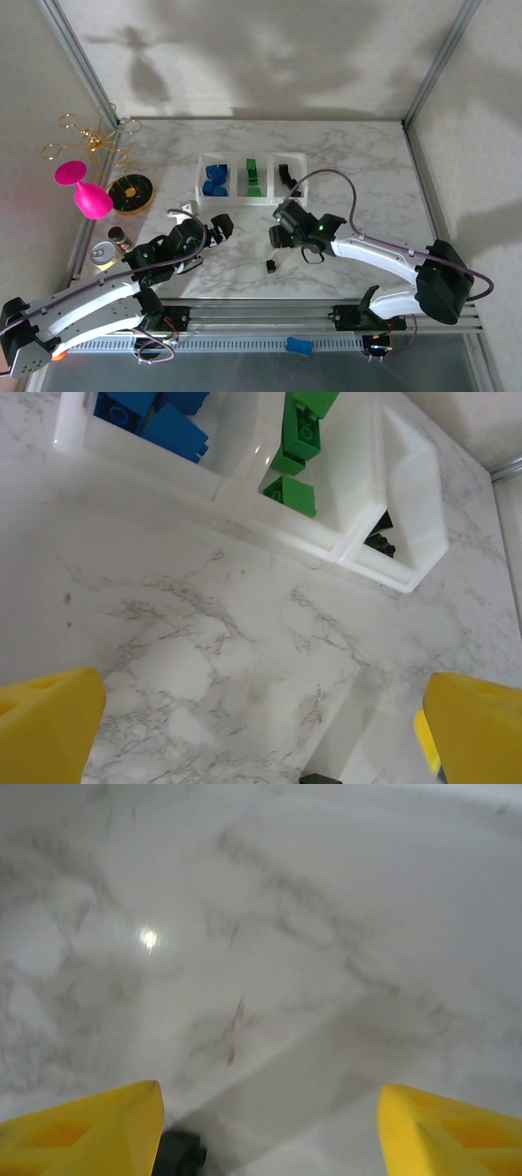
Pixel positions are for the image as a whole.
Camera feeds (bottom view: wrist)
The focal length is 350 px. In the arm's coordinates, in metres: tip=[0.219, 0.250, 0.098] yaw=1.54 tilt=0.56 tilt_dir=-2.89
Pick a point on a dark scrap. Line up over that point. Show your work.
Dark scrap: pixel (180, 1157)
Where the gripper would land: (299, 1055)
Error right in the image ≈ -0.053 m
Error up in the image ≈ -0.044 m
Image right, in the arm's axes = (cos(yaw), sin(yaw)) = (cos(1.54), sin(1.54)) = (0.031, 1.000)
Image up, in the arm's axes = (-sin(yaw), cos(yaw)) = (-1.000, 0.031)
Move = error right × image right + error up × image up = -0.053 × (0.031, 1.000) + (-0.044) × (-1.000, 0.031) = (0.042, -0.054) m
New position = tip + move = (0.219, 0.250) + (0.042, -0.054) = (0.261, 0.196) m
Distance to move = √(0.042² + (-0.054)²) = 0.068 m
Already lined up (within 0.02 m)? 0.068 ≥ 0.02, so no
